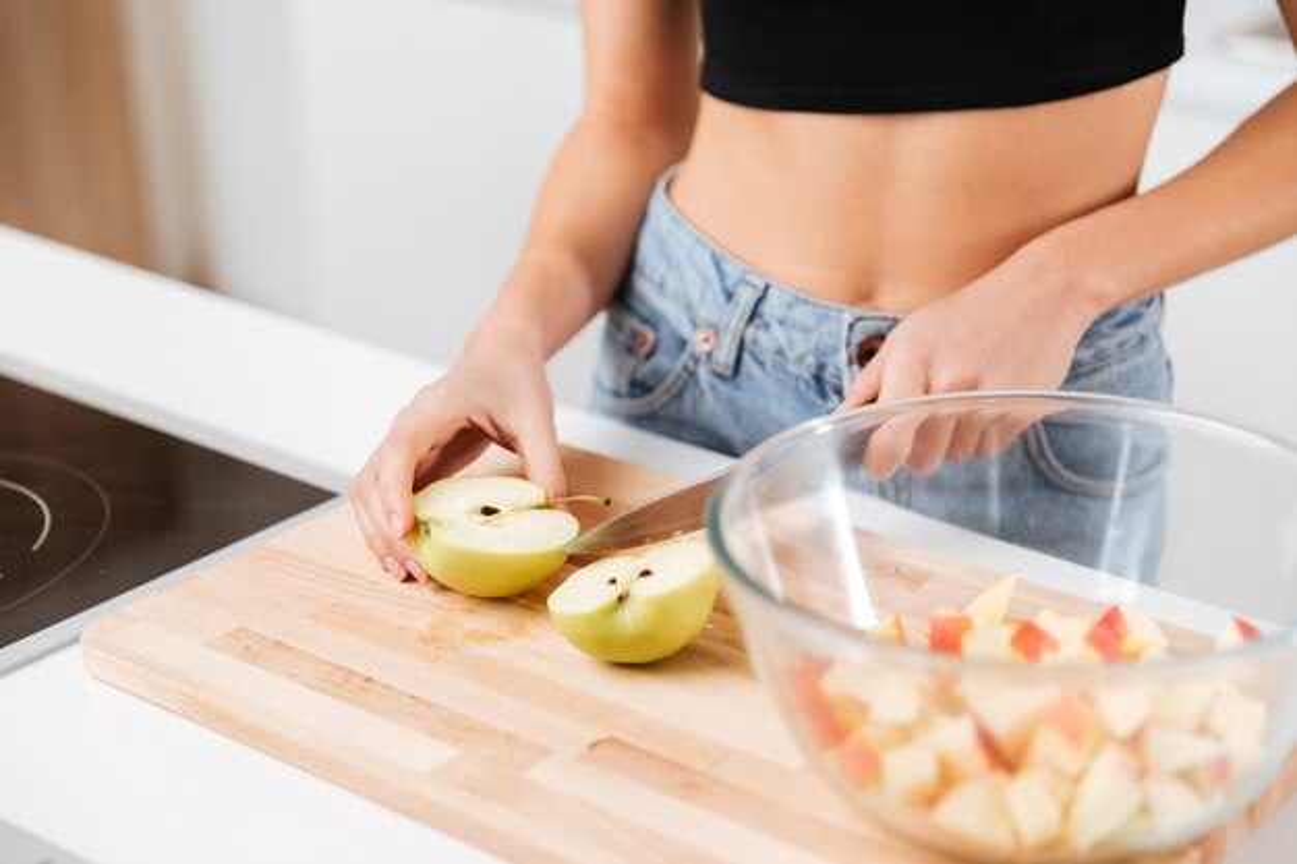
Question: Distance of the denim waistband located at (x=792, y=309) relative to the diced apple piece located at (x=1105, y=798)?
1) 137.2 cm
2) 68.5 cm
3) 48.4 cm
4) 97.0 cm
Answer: 3)

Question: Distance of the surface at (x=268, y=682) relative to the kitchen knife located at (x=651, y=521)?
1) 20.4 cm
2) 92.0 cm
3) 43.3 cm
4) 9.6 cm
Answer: 1)

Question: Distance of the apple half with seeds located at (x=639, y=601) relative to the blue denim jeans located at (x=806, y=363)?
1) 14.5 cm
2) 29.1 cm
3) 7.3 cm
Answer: 2)

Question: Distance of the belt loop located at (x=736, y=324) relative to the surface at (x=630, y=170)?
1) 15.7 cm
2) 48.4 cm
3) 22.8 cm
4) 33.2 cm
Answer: 1)

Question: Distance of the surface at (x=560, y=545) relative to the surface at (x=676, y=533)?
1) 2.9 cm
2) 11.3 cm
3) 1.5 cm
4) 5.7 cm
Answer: 4)

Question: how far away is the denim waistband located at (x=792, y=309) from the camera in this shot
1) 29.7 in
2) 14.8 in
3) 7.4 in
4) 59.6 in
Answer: 4)

